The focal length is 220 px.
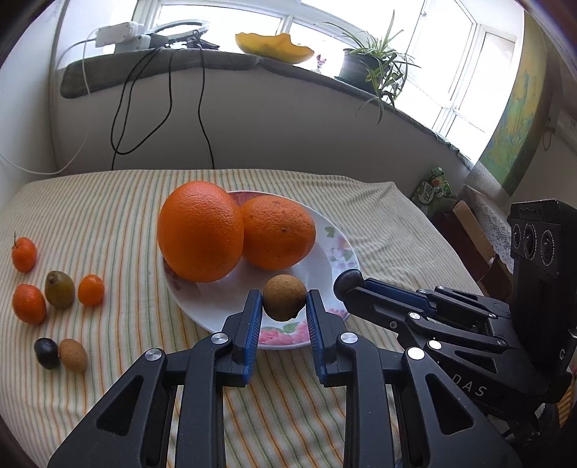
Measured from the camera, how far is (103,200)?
0.212 metres

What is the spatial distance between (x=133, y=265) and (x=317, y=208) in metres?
0.251

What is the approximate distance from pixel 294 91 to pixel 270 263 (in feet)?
1.314

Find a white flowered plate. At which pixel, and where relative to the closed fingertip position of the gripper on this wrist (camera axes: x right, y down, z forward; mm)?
[335,252], offset (53, -21, 92)

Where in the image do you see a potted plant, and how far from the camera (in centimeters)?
(375,68), 35.7 centimeters

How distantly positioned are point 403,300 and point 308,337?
0.071m

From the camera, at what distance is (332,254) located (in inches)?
8.77

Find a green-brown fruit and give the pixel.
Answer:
[60,288]

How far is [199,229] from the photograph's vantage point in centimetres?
13.1

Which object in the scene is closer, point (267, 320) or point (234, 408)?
point (234, 408)

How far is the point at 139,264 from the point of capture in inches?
6.93

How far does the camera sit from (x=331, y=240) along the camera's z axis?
0.233 metres

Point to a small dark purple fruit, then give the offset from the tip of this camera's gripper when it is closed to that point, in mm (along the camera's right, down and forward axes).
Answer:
(348, 281), offset (45, -5, 18)

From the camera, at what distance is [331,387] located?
14.0 cm

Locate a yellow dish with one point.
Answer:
(274, 45)

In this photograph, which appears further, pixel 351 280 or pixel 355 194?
pixel 355 194

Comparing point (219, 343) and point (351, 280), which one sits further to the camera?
point (351, 280)

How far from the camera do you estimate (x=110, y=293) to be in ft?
0.477

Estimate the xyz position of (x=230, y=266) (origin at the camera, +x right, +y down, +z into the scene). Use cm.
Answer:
(-3.7, 1.8, 14.9)

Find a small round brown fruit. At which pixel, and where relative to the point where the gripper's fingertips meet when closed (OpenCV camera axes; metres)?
[284,301], offset (0.000, -0.002, -0.015)

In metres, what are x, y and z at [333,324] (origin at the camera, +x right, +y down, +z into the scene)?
(0.021, 0.037, 0.089)

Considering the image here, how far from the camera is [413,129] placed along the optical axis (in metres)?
0.554

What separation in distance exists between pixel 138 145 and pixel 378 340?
0.460m
